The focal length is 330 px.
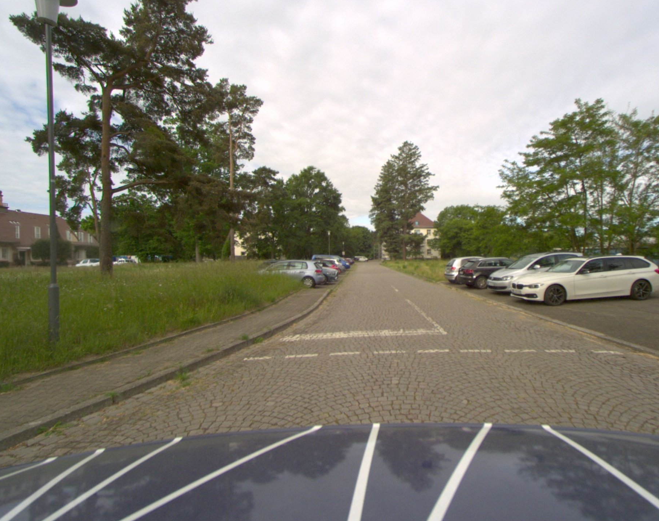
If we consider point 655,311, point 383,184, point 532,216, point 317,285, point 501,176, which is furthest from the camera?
point 383,184

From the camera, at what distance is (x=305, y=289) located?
16094 mm

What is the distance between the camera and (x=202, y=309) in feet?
27.8

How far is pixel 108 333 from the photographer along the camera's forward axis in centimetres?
628

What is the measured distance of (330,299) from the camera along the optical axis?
44.6 feet

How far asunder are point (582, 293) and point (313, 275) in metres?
11.6

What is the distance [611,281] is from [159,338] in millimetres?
11845

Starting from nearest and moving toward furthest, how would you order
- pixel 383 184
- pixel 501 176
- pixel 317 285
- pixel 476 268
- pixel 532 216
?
1. pixel 476 268
2. pixel 317 285
3. pixel 532 216
4. pixel 501 176
5. pixel 383 184

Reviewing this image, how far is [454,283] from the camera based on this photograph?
18.5 metres

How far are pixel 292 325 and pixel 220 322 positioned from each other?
1635mm

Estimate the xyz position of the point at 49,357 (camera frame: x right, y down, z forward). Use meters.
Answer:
(-3.85, 1.36, 5.28)

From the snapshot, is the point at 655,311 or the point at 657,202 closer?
the point at 655,311

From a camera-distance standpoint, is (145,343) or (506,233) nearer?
(145,343)

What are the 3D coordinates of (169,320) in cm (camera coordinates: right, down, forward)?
(-322, 123, 740)

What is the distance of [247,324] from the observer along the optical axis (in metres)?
8.61

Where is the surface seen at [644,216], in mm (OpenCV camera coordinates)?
(17972, -2494, 16381)

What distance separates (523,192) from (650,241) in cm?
906

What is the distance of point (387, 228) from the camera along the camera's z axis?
7833 cm

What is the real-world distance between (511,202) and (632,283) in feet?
46.0

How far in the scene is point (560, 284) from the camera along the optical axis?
8985mm

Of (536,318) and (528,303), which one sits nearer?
(536,318)

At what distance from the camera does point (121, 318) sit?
6.71 metres

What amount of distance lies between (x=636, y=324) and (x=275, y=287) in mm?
11267
